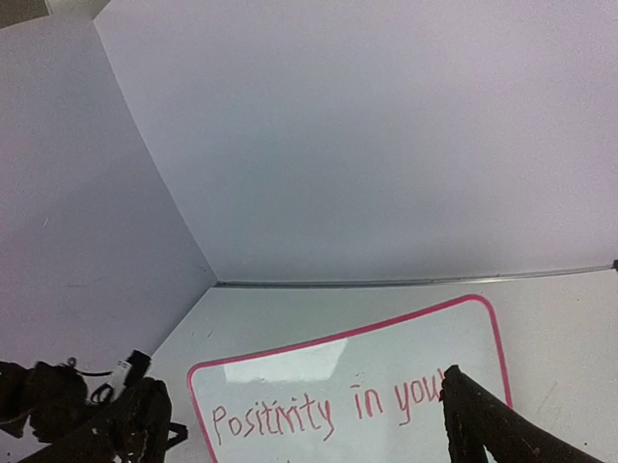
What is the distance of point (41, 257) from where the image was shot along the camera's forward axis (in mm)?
606

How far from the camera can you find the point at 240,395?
13.09 inches

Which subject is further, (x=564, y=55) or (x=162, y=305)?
(x=162, y=305)

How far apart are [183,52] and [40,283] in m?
0.634

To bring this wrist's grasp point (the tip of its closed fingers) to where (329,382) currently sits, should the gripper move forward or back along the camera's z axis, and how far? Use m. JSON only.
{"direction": "forward", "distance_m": 0.221}

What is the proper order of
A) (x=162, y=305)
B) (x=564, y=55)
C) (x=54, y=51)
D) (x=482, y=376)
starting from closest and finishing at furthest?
(x=482, y=376) → (x=564, y=55) → (x=54, y=51) → (x=162, y=305)

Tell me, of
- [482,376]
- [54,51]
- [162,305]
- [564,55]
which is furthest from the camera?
[162,305]

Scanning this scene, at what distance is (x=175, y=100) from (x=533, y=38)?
2.587ft

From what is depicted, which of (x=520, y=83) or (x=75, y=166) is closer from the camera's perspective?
(x=520, y=83)

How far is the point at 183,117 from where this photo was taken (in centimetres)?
77.4

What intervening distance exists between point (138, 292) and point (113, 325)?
121mm

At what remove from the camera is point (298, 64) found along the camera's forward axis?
585mm

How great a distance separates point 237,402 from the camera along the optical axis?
33.2cm

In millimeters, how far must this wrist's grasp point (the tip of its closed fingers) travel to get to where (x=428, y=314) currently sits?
246

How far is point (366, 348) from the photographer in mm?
313

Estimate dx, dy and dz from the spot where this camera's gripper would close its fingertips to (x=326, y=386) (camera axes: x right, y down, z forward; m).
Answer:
(0.023, 0.107, 0.221)

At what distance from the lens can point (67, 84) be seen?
659mm

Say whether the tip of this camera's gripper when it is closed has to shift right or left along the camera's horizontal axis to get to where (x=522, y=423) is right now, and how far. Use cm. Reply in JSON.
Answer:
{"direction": "right", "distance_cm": 5.2}

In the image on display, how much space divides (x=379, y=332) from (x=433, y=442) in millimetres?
139

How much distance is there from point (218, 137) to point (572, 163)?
0.764 metres

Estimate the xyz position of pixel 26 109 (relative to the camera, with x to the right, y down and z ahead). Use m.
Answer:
(-0.661, -0.292, 0.568)

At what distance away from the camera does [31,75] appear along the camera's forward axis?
0.567m

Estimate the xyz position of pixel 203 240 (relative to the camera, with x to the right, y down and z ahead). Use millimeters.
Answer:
(-314, 29, 1020)

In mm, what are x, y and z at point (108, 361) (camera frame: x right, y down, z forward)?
(-507, 340, 724)

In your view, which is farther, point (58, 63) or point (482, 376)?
point (58, 63)

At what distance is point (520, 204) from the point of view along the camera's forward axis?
54.4cm

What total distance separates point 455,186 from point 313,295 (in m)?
0.423
